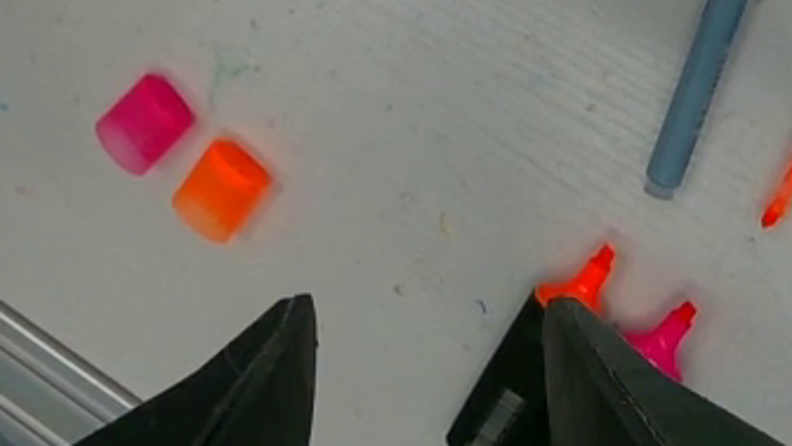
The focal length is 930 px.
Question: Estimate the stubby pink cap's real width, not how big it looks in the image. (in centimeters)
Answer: Around 3.6cm

